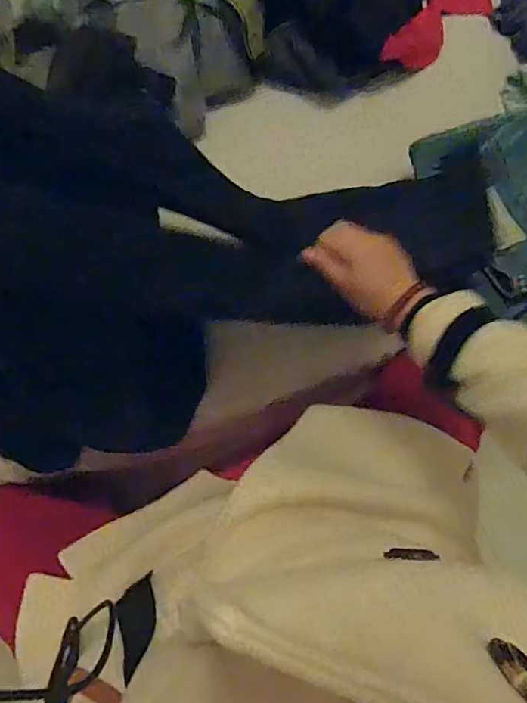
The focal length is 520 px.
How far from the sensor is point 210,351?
65.6cm

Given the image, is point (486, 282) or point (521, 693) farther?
point (486, 282)

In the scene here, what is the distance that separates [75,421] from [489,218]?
1.816ft

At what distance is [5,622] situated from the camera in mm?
598

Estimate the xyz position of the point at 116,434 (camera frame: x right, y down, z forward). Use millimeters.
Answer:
(-179, 101, 645)

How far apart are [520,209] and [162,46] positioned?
51.5 centimetres

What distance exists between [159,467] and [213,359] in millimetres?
151

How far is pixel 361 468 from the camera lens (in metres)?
0.528

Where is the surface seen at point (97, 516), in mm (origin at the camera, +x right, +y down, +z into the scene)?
(-205, 202, 654)

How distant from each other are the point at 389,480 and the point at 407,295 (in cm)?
18.4

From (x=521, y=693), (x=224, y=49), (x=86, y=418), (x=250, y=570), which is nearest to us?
(x=521, y=693)

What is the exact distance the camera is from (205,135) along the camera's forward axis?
0.715 meters

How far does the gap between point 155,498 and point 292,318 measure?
283mm

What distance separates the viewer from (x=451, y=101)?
77.8cm

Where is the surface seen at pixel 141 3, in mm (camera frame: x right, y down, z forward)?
(-160, -453, 657)

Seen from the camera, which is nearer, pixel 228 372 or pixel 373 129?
pixel 228 372

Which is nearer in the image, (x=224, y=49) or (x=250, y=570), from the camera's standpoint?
(x=250, y=570)

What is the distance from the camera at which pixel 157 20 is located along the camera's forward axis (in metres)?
0.669

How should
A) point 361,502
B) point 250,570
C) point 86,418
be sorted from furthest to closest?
1. point 86,418
2. point 361,502
3. point 250,570

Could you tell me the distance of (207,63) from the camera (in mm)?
703

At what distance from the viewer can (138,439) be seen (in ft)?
2.139

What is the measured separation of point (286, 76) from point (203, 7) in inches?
5.55

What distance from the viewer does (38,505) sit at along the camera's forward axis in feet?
2.143
